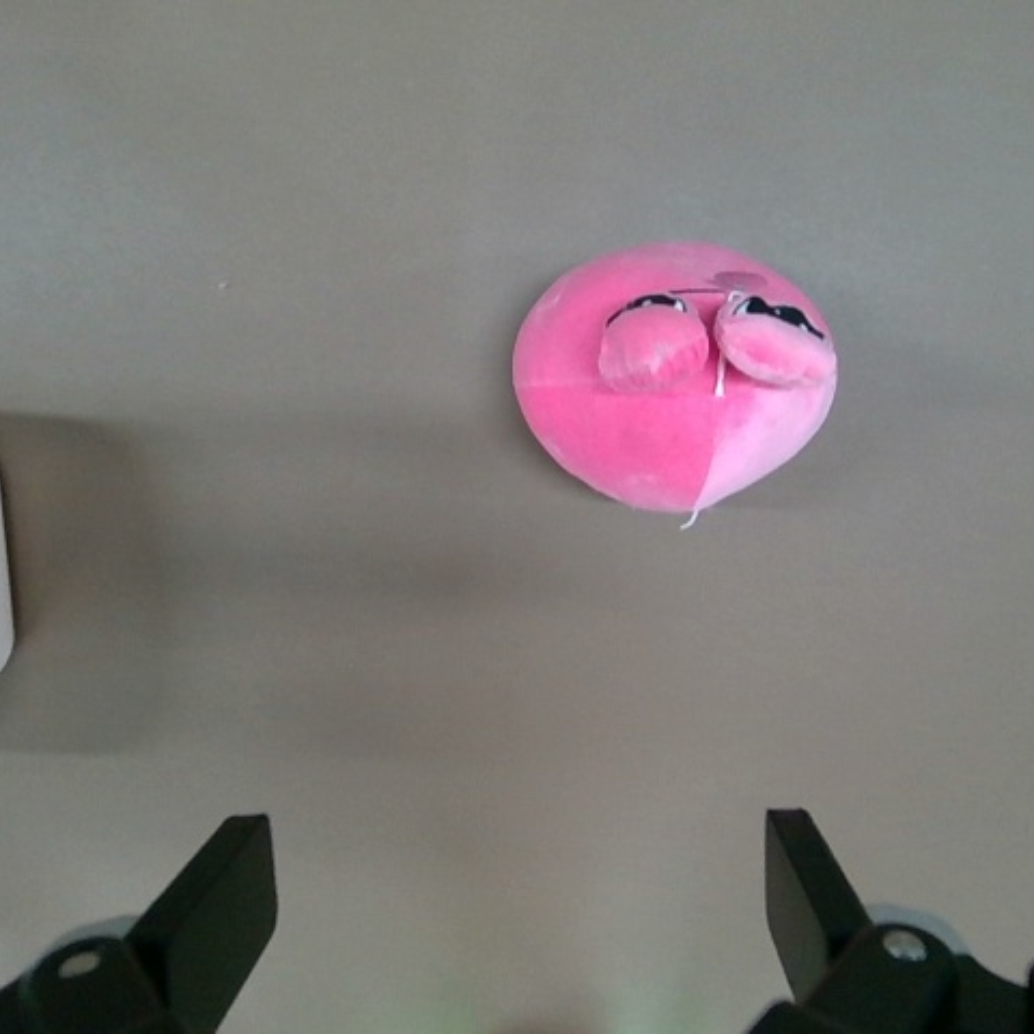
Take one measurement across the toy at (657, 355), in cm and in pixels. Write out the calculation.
True size ≈ 15.5 cm
Endpoints: (574, 272), (772, 470)
Size in pixels = sqrt((772 - 574)^2 + (470 - 272)^2) = 280 px
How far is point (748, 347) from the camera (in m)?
0.376
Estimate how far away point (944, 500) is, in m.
0.579
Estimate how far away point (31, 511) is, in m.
0.593
